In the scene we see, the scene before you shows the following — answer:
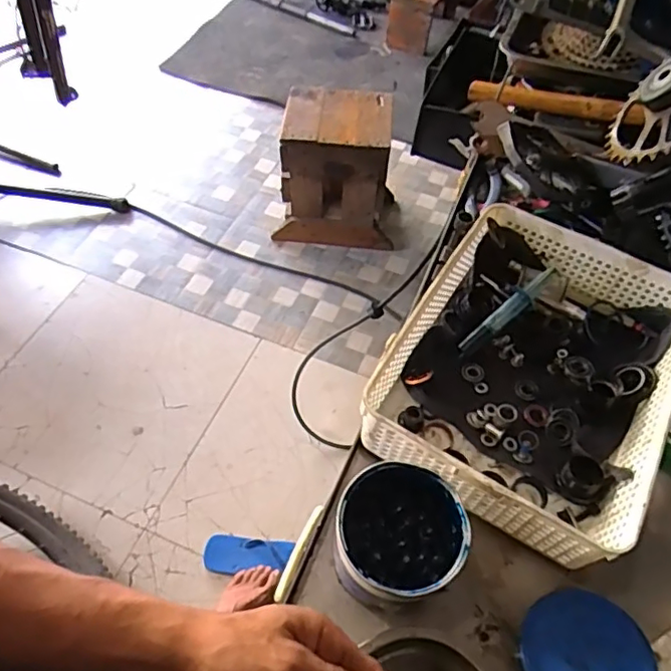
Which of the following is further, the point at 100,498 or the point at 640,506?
the point at 100,498

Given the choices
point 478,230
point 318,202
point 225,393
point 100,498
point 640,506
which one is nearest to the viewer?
point 640,506

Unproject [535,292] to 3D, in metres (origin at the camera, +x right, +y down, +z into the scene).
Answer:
(0.220, -0.047, 0.637)

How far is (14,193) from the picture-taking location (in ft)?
6.20

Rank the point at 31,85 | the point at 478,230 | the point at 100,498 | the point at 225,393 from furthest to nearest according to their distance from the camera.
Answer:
the point at 31,85 → the point at 225,393 → the point at 100,498 → the point at 478,230

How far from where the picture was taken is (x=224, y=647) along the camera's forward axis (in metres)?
0.34

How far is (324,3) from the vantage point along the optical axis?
2.52m

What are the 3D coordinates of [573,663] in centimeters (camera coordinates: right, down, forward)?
(19.3, 26.6, 47.2)

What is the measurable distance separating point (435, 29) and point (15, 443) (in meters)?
2.22

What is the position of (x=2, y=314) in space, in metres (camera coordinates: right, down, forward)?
(-0.983, -0.061, 1.713)

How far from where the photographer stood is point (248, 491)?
4.699 ft

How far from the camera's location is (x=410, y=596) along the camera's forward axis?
0.42m

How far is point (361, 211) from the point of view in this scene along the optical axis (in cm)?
177.9

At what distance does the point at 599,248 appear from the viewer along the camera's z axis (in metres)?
0.64

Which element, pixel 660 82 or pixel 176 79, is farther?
pixel 176 79

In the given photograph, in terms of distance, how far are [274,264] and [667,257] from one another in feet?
4.32

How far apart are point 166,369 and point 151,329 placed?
14.0cm

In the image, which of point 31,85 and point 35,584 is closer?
point 35,584

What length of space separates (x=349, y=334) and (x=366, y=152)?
19.67 inches

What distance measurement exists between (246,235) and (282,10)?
4.206 ft

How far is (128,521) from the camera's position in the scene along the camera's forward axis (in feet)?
4.49

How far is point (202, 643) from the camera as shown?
0.34 m

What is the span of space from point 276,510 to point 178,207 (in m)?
1.11
